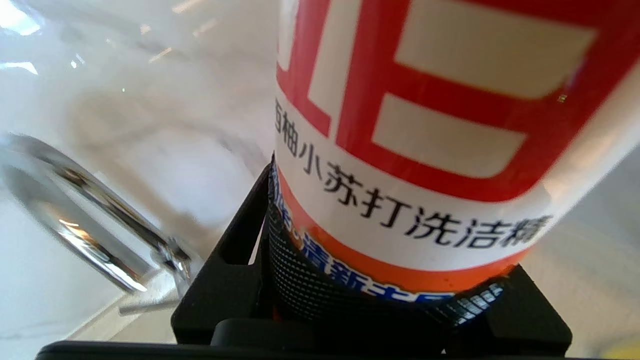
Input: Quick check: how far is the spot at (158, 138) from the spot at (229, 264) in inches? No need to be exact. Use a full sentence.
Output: distance from the spot at (158, 138) to the spot at (229, 264) is roughly 16 in
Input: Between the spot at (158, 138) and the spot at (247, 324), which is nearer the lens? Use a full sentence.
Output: When the spot at (247, 324) and the spot at (158, 138) are compared by distance to the camera, the closer is the spot at (247, 324).
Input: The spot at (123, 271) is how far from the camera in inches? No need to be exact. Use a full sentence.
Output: Measured from the camera, the spot at (123, 271) is 9 in away.
